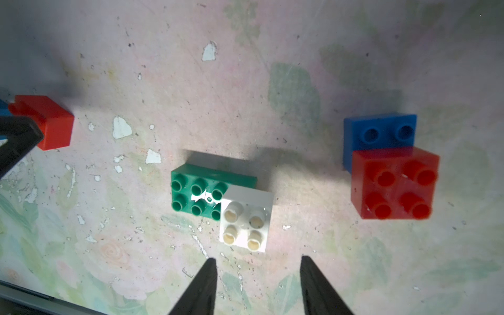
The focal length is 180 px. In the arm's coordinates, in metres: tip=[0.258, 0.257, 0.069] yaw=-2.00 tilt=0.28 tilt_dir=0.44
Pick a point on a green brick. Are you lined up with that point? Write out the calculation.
Green brick: at (197, 182)
Going straight down, the gripper lands at: (259, 241)
Gap right in the image ≈ -0.050 m
Gap up in the image ≈ 0.025 m
Image right, in the arm's axes = (cos(yaw), sin(yaw)) = (cos(-2.00), sin(-2.00)) = (-0.416, -0.909)
Image up, in the arm's axes = (-sin(yaw), cos(yaw)) = (0.909, -0.416)
Move = gap right × image right + gap up × image up = -0.050 × (-0.416, -0.909) + 0.025 × (0.909, -0.416) = (0.044, 0.035) m
Target = tip + move = (0.258, 0.257) + (0.044, 0.035) = (0.302, 0.292) m
Length of the move = √(0.044² + 0.035²) = 0.056 m
Lined up (within 0.02 m)? 0.056 ≥ 0.02, so no
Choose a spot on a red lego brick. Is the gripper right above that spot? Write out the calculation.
Red lego brick: at (394, 175)
Going straight down, the gripper lands at: (259, 241)
Gap right in the image ≈ 0.063 m
Gap up in the image ≈ 0.047 m
Image right, in the arm's axes = (cos(yaw), sin(yaw)) = (cos(-2.00), sin(-2.00)) = (-0.416, -0.909)
Image up, in the arm's axes = (-sin(yaw), cos(yaw)) = (0.909, -0.416)
Move = gap right × image right + gap up × image up = 0.063 × (-0.416, -0.909) + 0.047 × (0.909, -0.416) = (0.017, -0.077) m
Target = tip + move = (0.258, 0.257) + (0.017, -0.077) = (0.275, 0.180) m
Length of the move = √(0.017² + (-0.077)²) = 0.079 m
Lined up (within 0.02 m)? 0.079 ≥ 0.02, so no
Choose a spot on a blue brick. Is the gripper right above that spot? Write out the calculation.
Blue brick: at (387, 130)
Going straight down, the gripper lands at: (259, 241)
Gap right in the image ≈ 0.067 m
Gap up in the image ≈ 0.063 m
Image right, in the arm's axes = (cos(yaw), sin(yaw)) = (cos(-2.00), sin(-2.00)) = (-0.416, -0.909)
Image up, in the arm's axes = (-sin(yaw), cos(yaw)) = (0.909, -0.416)
Move = gap right × image right + gap up × image up = 0.067 × (-0.416, -0.909) + 0.063 × (0.909, -0.416) = (0.029, -0.087) m
Target = tip + move = (0.258, 0.257) + (0.029, -0.087) = (0.287, 0.170) m
Length of the move = √(0.029² + (-0.087)²) = 0.092 m
Lined up (within 0.02 m)? 0.092 ≥ 0.02, so no
